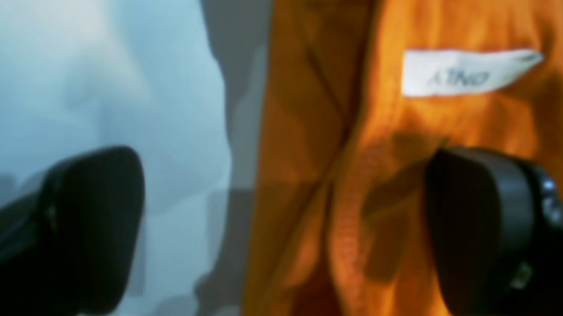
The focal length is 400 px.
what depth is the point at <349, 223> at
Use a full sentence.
The point at <349, 223> is at a depth of 0.088 metres.
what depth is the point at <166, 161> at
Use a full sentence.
The point at <166, 161> is at a depth of 0.122 metres.
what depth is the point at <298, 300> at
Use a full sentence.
The point at <298, 300> is at a depth of 0.097 metres.
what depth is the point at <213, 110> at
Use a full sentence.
The point at <213, 110> is at a depth of 0.124 metres.
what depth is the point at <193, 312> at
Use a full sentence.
The point at <193, 312> is at a depth of 0.129 metres.
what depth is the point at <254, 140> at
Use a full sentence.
The point at <254, 140> is at a depth of 0.128 metres.
